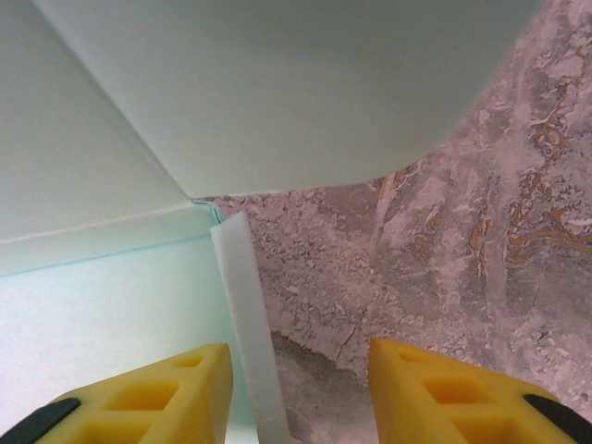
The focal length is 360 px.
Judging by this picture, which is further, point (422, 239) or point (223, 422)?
point (422, 239)

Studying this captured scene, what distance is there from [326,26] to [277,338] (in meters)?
0.097

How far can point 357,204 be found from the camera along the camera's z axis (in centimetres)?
11.1

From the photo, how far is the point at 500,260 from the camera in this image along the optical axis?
11.2 centimetres

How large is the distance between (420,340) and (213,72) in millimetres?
104

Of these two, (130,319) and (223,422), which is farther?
(130,319)

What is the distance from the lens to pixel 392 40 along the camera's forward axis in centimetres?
11.3

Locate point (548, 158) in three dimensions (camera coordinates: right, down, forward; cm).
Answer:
(8.0, -2.0, 11.4)

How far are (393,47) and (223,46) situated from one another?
5.3 centimetres

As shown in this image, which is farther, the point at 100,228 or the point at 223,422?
the point at 100,228

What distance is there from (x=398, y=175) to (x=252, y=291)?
0.057m

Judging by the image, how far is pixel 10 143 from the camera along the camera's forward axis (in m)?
0.108

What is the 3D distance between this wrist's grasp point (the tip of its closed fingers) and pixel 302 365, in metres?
0.017

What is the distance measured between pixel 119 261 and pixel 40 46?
0.233 feet

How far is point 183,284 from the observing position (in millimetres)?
107

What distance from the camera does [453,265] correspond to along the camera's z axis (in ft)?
0.365

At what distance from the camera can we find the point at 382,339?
0.297 ft

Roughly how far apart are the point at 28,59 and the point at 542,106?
16.2 cm

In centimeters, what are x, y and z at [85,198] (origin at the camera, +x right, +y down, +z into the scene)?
(-6.3, -0.7, 10.7)

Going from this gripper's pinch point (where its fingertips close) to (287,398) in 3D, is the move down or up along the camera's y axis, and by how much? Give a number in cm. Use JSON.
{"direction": "down", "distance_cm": 1.8}

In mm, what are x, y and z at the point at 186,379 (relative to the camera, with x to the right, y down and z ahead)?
(-22, 31, 72)

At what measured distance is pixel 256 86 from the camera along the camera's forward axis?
0.111 m

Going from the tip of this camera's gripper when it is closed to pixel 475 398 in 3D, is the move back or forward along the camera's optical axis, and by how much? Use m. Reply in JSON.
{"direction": "back", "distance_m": 0.024}

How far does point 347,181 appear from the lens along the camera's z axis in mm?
112

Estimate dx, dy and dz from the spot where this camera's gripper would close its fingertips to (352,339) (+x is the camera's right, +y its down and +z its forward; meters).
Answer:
(0.016, 0.000, 0.016)
